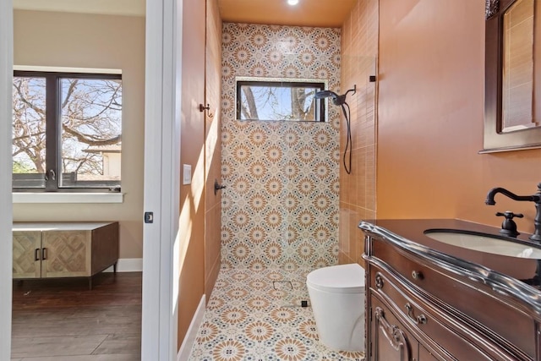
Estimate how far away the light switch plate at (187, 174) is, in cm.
151.5
